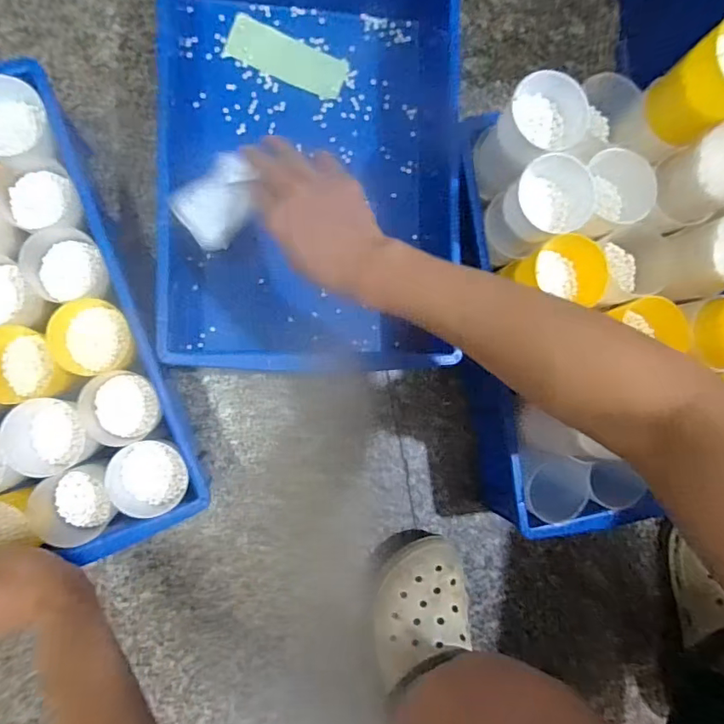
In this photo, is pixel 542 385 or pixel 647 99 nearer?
pixel 542 385

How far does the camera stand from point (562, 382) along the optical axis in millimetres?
294

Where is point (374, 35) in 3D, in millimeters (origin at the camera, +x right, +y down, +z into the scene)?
(11, -355, 556)

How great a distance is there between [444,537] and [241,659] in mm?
256

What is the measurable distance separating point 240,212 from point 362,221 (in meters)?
0.15

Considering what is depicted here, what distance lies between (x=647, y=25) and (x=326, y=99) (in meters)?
0.37

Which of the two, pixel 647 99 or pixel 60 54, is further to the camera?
pixel 60 54

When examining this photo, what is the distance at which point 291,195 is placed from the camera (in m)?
0.37

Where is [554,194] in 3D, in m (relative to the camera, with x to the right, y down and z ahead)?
(0.165, -0.144, 0.445)

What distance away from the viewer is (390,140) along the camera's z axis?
1.825ft

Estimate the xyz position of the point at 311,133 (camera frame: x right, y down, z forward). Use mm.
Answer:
(-57, -244, 541)

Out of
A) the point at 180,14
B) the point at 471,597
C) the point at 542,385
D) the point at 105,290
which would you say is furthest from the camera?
the point at 471,597

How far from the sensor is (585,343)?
282mm

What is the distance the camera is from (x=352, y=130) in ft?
1.81

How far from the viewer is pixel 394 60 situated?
560 mm

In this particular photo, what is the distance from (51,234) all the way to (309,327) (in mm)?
249

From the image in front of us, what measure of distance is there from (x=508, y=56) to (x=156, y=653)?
76.9cm

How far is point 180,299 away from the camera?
50.1 centimetres

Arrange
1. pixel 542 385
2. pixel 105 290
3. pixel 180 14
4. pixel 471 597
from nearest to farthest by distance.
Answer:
pixel 542 385
pixel 105 290
pixel 180 14
pixel 471 597

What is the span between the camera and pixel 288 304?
20.82 inches

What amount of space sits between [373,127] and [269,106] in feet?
0.38

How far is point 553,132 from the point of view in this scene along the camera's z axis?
43.6cm

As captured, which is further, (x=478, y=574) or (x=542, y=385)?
(x=478, y=574)
